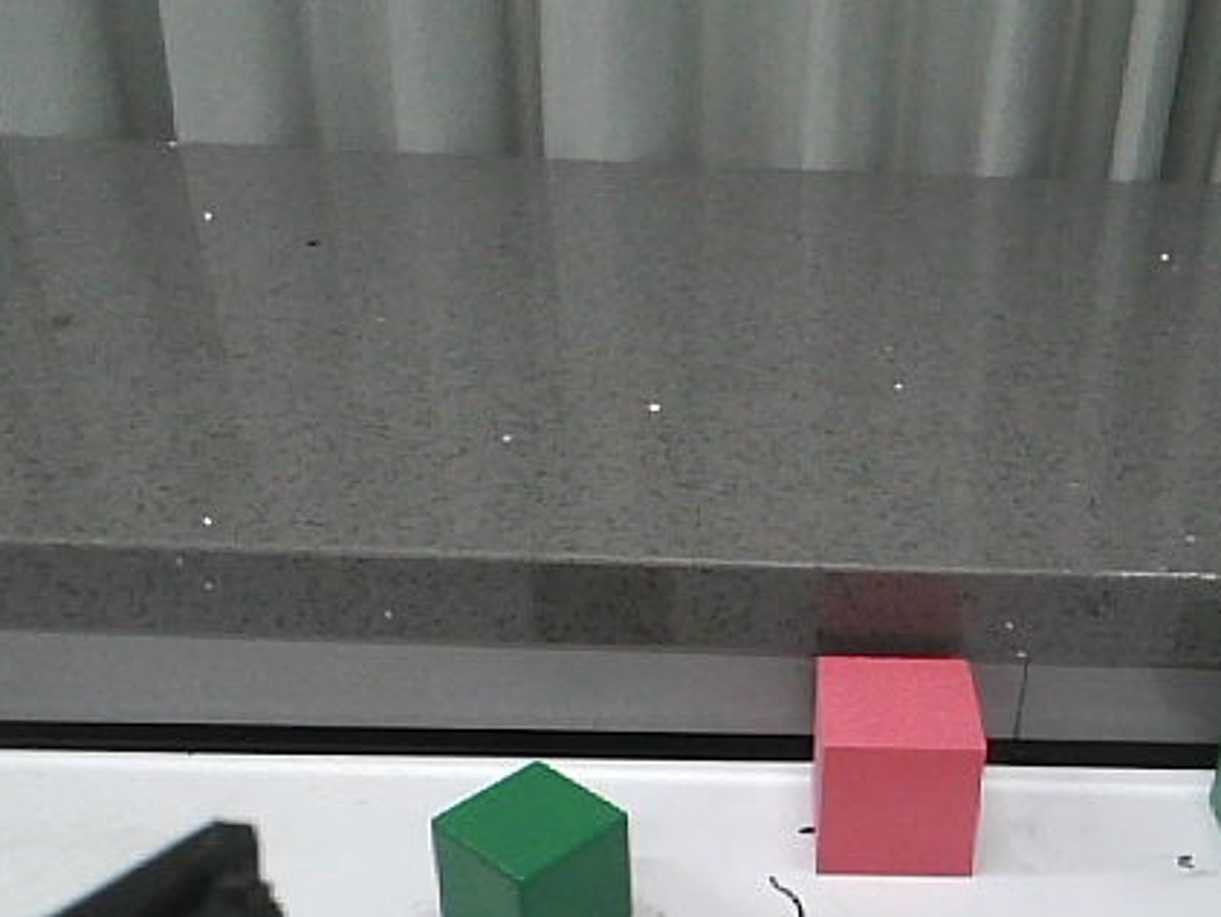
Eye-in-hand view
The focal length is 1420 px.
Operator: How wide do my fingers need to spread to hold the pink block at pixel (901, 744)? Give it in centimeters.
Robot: 5.9 centimeters.
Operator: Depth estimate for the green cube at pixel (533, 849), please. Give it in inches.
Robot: 18.2 inches.
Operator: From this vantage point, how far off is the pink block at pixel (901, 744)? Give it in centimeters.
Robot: 50.1 centimeters.
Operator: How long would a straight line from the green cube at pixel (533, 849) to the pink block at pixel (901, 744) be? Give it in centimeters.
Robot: 13.2 centimeters.
